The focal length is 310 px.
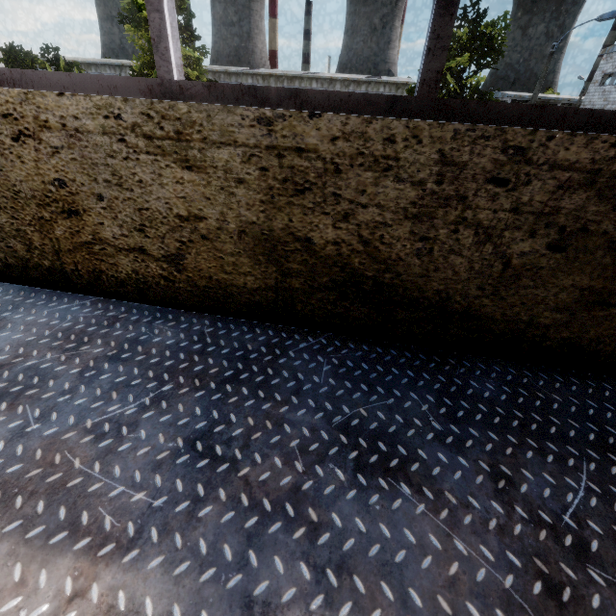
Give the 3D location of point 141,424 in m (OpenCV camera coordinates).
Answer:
(-0.57, 0.40, 1.04)

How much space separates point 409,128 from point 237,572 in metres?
1.35

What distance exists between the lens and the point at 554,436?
1.11 meters

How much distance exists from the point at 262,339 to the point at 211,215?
0.59m

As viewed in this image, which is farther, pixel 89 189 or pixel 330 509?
pixel 89 189

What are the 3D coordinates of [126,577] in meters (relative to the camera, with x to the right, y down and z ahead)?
(-0.42, 0.63, 0.71)

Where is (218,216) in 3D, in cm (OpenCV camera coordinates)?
(-37, -39, 129)

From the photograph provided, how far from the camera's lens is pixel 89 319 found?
1.50 meters

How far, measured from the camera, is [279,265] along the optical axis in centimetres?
137

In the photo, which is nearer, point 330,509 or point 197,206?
point 330,509

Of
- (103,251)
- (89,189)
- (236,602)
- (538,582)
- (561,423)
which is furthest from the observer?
(103,251)

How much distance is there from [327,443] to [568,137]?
1.23m

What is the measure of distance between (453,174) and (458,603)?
121 cm

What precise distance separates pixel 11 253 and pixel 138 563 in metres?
1.68

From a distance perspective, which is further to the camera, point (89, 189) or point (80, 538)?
point (89, 189)

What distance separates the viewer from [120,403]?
1108 millimetres

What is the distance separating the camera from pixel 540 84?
17.7m

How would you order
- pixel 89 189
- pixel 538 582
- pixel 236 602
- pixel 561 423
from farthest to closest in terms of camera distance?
pixel 89 189, pixel 561 423, pixel 538 582, pixel 236 602

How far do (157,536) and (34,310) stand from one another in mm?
1356

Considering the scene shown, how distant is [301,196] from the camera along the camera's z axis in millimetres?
1192

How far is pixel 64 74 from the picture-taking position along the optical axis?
117 centimetres

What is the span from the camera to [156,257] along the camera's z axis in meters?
1.46

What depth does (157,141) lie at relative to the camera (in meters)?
1.17
